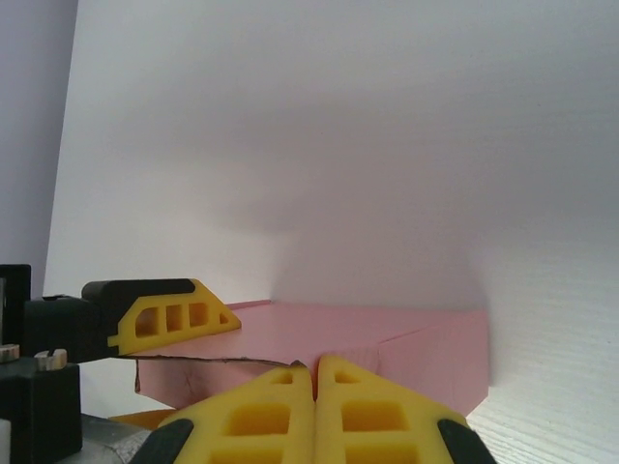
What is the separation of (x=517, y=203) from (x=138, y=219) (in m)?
0.368

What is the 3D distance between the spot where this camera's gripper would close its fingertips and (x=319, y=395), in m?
0.022

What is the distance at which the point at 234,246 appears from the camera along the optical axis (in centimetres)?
30.5

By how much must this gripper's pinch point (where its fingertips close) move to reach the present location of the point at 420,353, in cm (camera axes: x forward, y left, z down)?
(3.4, -3.6, 0.6)

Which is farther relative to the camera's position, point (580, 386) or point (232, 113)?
point (232, 113)

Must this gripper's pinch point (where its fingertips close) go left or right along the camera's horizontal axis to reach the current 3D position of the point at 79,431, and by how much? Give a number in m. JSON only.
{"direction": "left", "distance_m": 0.045}

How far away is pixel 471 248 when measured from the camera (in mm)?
191

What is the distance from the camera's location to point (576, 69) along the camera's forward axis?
168mm

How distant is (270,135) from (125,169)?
0.788 ft

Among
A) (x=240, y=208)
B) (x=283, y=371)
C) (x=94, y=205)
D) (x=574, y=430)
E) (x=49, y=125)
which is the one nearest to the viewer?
(x=283, y=371)

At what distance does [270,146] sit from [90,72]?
0.406 m

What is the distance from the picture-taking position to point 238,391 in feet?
0.241

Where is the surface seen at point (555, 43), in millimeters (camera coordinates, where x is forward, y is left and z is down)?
(174, -113, -88)

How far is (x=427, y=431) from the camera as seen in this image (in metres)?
0.061

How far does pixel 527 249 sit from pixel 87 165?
1.778 feet

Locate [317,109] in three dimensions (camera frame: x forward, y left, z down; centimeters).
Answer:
(26.2, -0.4, -8.4)

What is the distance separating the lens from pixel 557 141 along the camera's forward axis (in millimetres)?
170

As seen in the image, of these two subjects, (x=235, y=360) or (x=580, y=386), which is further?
(x=580, y=386)

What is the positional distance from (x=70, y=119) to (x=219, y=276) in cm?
44.4

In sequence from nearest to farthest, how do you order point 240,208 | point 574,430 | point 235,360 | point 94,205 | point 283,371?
point 283,371
point 235,360
point 574,430
point 240,208
point 94,205

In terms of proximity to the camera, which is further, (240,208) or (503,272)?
(240,208)

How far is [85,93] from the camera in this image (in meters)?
0.539

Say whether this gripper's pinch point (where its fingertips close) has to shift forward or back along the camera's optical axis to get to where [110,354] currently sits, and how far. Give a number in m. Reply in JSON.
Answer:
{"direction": "forward", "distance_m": 0.031}

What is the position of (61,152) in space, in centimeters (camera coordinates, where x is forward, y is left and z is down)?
(58.6, 39.1, -12.4)

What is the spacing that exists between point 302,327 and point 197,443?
0.092 metres

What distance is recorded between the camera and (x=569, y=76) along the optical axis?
16.9cm

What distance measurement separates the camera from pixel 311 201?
0.847 feet
